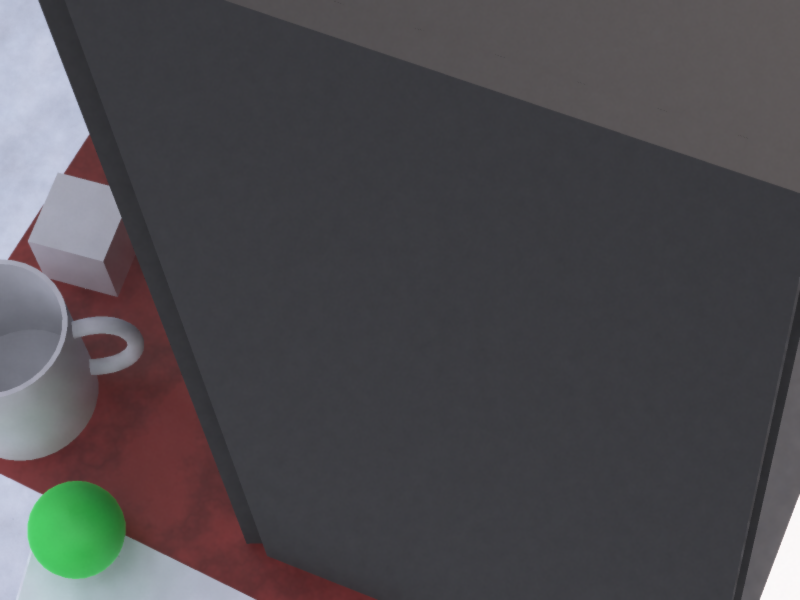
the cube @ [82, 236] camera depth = 1.37m
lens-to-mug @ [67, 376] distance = 1.31m
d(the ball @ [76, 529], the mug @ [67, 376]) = 0.09m
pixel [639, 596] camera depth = 1.11m
